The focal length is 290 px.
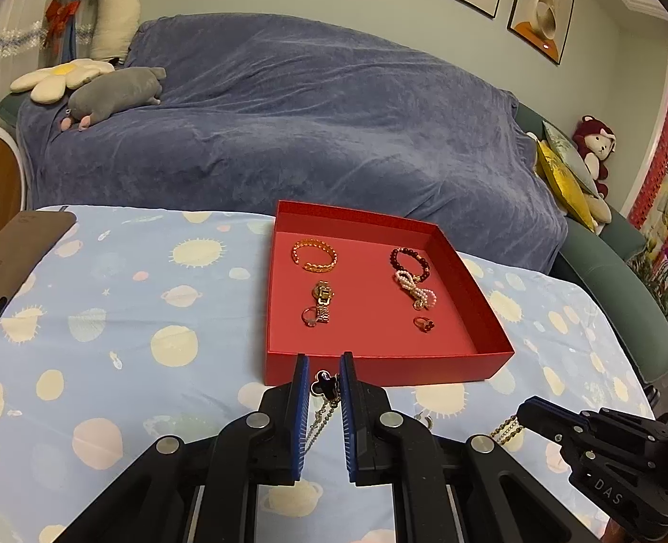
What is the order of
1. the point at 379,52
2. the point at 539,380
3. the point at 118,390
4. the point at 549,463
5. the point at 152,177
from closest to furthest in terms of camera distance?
the point at 118,390 < the point at 549,463 < the point at 539,380 < the point at 152,177 < the point at 379,52

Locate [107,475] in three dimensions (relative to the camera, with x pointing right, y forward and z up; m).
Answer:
(-0.162, 0.124, -0.142)

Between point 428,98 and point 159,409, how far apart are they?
1.430 meters

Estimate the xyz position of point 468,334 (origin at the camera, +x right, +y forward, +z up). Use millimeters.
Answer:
(164, 327, -75)

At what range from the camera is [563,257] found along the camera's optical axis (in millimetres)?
983

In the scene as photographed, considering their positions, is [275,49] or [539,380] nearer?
[539,380]

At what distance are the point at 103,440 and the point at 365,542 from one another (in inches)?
8.15

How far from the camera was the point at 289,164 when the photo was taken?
0.775 m

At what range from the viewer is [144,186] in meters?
0.723

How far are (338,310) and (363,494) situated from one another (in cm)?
18.9

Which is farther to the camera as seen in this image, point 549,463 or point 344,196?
point 344,196

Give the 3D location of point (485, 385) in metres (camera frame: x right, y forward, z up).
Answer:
(0.167, 0.276, -0.122)

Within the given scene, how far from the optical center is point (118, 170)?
67.9 cm

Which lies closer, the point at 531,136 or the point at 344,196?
the point at 344,196

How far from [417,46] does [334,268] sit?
153.6 cm

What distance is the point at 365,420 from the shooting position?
73 mm

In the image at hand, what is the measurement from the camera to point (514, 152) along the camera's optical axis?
47.72 inches

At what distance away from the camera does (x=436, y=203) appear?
0.878m

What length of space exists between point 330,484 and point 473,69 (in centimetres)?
189.9

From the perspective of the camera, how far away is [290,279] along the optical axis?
335 millimetres

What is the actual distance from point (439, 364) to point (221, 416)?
0.609ft

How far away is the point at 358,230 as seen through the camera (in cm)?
41.8

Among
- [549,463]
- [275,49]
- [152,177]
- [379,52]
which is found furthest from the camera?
[379,52]
